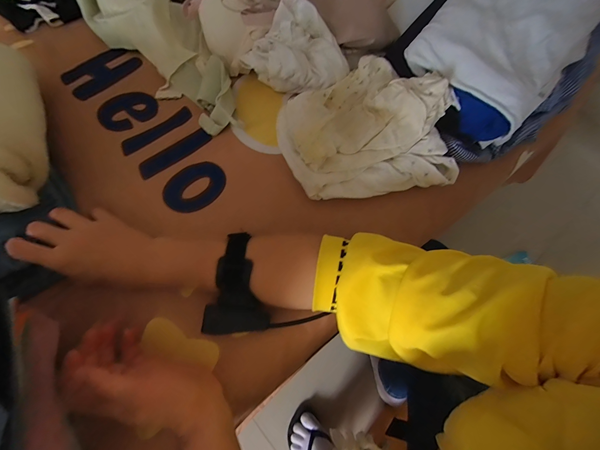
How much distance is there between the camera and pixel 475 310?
20.8 centimetres

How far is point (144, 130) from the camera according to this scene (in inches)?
15.90

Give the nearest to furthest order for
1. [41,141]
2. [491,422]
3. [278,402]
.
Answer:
[491,422]
[41,141]
[278,402]

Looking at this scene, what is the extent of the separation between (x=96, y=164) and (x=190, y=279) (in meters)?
0.226

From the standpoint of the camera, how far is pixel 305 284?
0.287m

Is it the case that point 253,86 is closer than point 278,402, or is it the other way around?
point 253,86

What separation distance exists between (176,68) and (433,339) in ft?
1.600

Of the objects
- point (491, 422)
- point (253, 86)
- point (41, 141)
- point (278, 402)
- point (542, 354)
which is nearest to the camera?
point (542, 354)

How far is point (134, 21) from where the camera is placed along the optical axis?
1.374 ft

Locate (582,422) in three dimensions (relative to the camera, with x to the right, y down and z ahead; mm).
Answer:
(160, 111, 153)

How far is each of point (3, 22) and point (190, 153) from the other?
432 millimetres

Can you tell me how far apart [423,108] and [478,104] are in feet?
0.248

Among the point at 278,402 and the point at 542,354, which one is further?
the point at 278,402

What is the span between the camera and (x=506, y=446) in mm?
184

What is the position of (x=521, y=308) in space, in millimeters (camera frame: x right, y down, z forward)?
(162, 61, 199)

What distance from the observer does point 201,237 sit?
314 millimetres

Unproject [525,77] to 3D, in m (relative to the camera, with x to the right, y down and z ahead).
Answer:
(0.274, -0.180, 0.330)

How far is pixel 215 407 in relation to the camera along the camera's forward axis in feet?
0.857

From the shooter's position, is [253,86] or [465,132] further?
[253,86]

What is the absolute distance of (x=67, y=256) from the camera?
28.6cm

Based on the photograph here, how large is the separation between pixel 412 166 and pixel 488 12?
0.215m

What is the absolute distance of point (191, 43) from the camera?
422mm

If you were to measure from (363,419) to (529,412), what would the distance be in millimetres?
597
